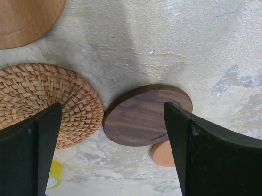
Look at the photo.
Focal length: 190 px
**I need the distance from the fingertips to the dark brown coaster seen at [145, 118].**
4.6cm

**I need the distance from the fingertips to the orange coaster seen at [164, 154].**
13.3cm

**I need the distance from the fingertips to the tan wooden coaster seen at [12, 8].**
9.4cm

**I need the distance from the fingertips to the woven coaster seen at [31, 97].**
6.3cm

